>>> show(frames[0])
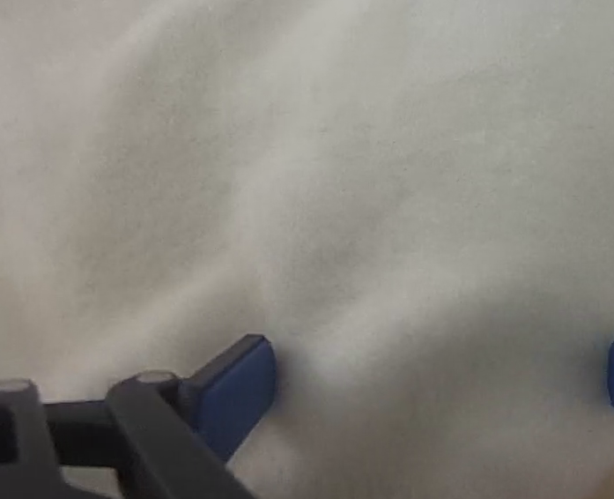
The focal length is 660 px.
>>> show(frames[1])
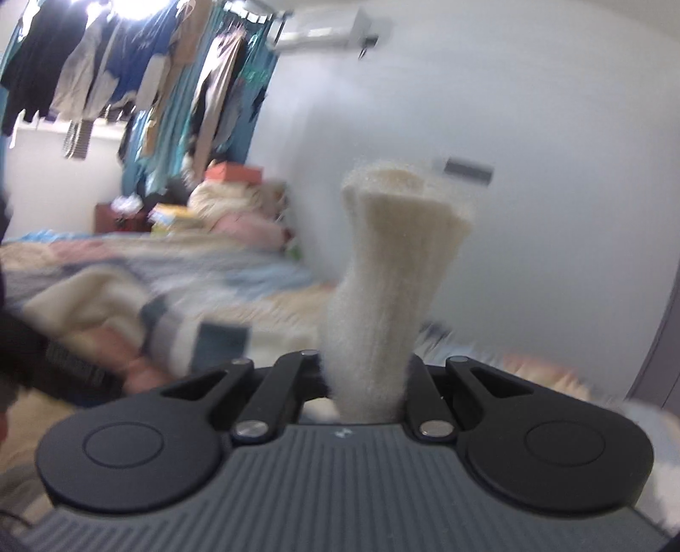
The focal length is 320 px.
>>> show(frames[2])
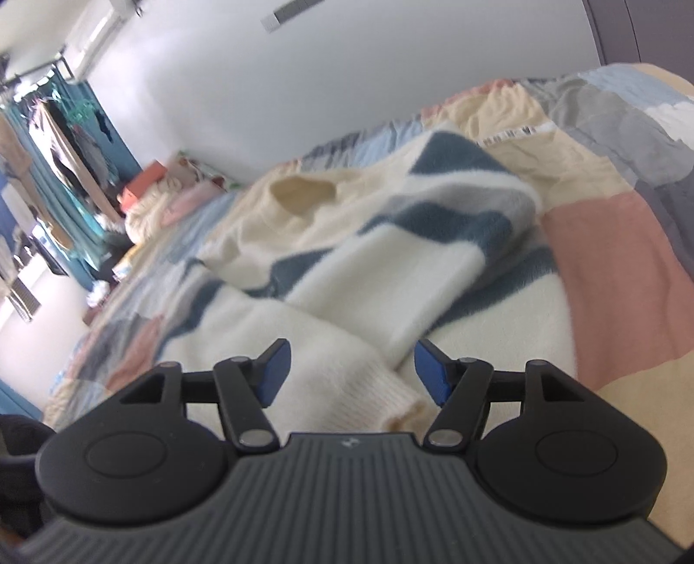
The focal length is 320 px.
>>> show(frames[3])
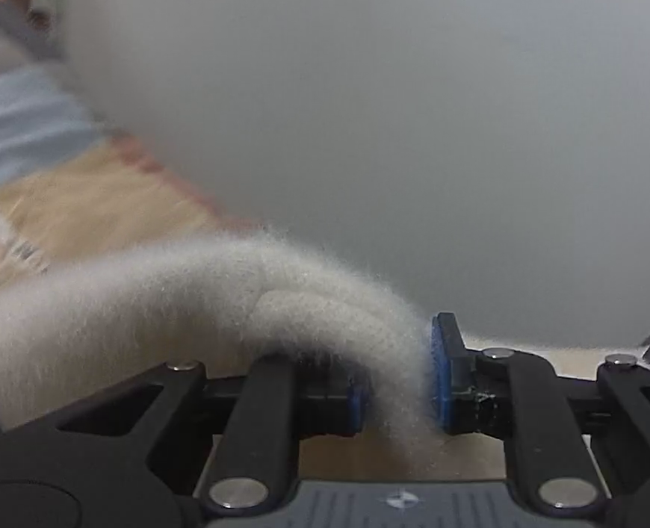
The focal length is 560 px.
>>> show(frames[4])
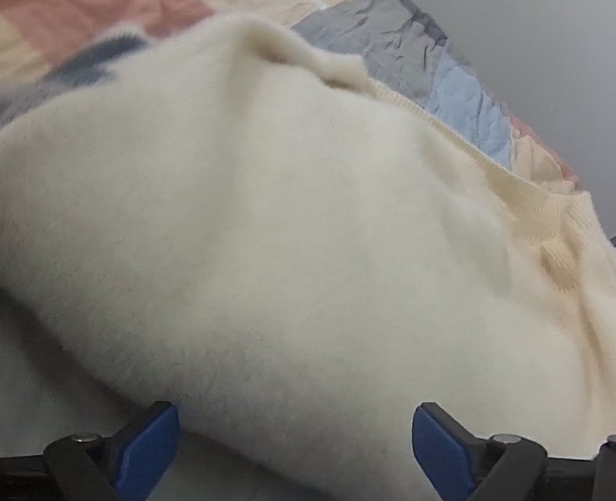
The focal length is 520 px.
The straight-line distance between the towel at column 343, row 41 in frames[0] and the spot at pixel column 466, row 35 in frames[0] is 3.3 cm.
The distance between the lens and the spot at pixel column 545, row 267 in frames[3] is 156.9 cm.
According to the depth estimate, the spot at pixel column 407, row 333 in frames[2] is 21.1 cm from the camera.
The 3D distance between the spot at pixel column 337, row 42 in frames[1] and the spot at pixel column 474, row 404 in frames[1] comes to 212.7 cm.
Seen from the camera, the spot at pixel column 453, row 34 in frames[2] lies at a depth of 110.1 cm.
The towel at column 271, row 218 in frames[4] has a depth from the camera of 20.5 cm.
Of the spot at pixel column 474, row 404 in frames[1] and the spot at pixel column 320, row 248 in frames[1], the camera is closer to the spot at pixel column 474, row 404 in frames[1].
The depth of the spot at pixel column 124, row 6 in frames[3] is 140.9 cm.
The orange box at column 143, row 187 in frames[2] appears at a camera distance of 162.8 cm.
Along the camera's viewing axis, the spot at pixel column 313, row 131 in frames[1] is 185.1 cm out.
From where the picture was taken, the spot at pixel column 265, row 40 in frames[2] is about 124.0 cm away.
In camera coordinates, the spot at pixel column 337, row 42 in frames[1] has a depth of 163.6 cm.
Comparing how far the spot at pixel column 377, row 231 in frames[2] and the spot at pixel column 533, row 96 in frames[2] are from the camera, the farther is the spot at pixel column 533, row 96 in frames[2].
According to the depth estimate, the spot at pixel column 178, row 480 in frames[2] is 4.0 cm from the camera.
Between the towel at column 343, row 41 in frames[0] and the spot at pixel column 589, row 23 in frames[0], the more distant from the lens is the towel at column 343, row 41 in frames[0].
